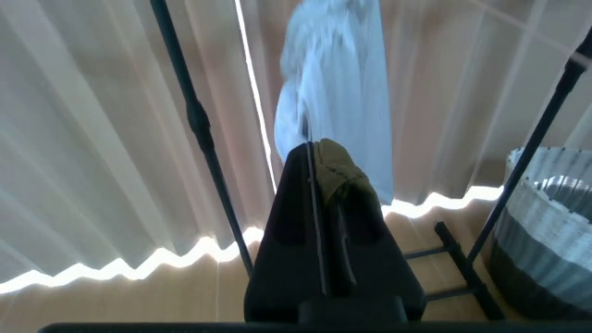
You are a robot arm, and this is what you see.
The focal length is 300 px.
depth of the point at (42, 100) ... 68.9 cm
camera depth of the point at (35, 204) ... 88.3 cm
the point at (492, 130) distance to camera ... 97.7 cm
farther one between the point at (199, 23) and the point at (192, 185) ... The point at (192, 185)
